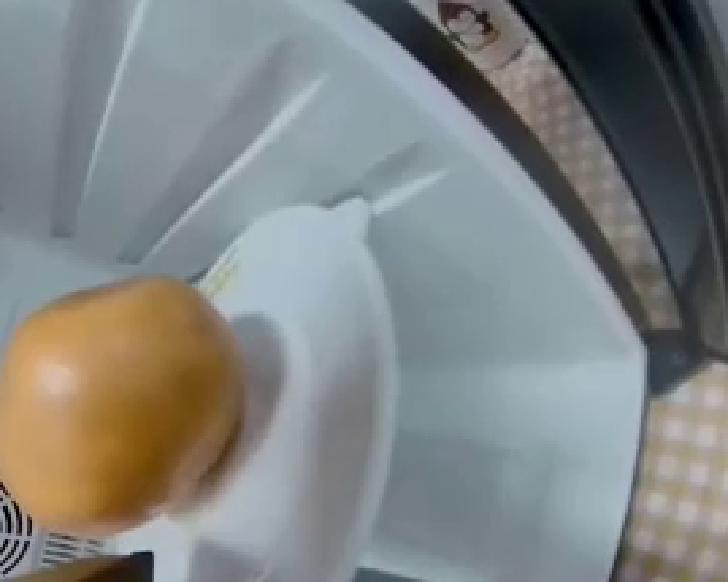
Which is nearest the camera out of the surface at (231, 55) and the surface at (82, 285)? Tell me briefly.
Going with the surface at (231, 55).
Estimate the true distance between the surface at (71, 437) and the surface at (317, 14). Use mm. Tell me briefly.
The distance is about 110 millimetres.
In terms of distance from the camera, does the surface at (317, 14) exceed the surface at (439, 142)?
Nope
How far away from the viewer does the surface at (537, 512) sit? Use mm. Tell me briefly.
That's 203 millimetres.
